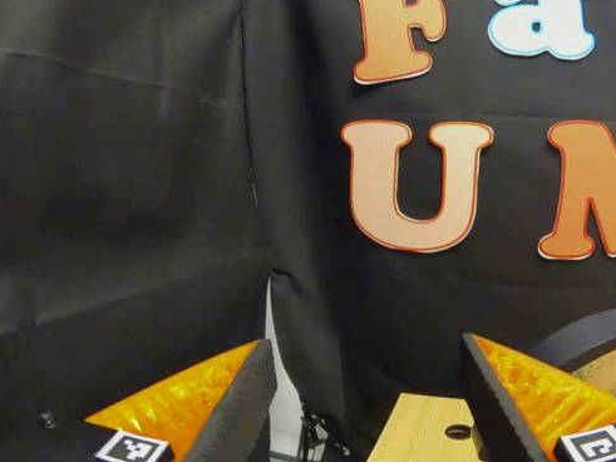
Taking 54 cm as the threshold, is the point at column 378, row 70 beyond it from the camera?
yes
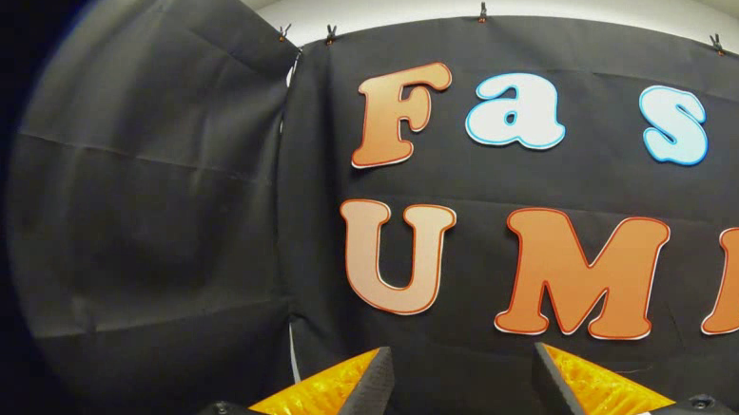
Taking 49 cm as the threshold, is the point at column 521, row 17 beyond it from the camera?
yes
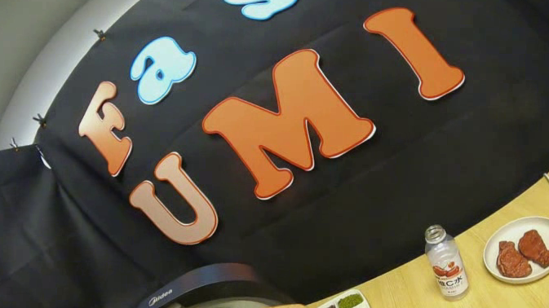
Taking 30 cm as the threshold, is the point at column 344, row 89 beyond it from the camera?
yes
